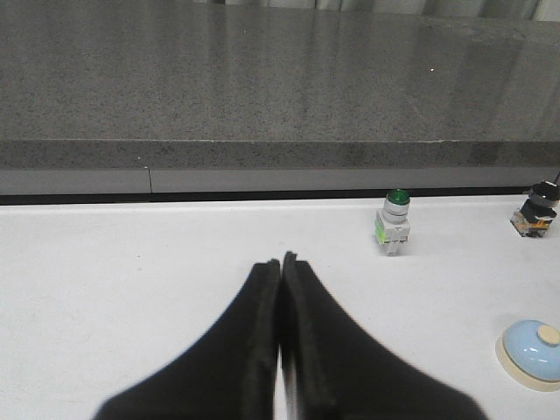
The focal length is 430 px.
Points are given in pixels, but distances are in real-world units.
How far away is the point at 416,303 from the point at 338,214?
0.516ft

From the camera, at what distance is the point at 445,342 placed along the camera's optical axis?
1.400 feet

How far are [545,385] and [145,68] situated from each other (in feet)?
2.123

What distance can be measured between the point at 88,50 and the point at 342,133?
45.7cm

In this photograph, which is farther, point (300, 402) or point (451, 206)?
point (451, 206)

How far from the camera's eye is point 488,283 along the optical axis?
0.494 m

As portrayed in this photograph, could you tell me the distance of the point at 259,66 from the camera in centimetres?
72.6

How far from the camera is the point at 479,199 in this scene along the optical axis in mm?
627

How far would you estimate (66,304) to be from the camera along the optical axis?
42.6cm

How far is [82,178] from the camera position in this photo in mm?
536

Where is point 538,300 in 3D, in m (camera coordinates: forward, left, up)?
(0.479, -0.286, -0.122)

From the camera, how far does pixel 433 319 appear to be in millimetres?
448

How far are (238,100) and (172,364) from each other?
22.35 inches

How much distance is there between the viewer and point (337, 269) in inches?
19.49

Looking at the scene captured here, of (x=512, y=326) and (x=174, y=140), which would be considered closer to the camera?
(x=512, y=326)

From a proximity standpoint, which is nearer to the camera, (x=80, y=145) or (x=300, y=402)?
(x=300, y=402)

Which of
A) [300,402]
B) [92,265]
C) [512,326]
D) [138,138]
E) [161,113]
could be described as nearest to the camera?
[300,402]

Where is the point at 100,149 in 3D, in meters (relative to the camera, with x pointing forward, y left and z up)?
(0.501, 0.210, 0.048)

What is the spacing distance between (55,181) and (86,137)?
0.268 ft

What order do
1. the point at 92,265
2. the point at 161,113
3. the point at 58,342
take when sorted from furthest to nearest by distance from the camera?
the point at 161,113
the point at 92,265
the point at 58,342

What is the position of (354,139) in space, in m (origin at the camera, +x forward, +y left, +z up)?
(0.547, -0.094, 0.065)

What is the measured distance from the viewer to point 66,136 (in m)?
0.494

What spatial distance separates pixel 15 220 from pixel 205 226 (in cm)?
22.3
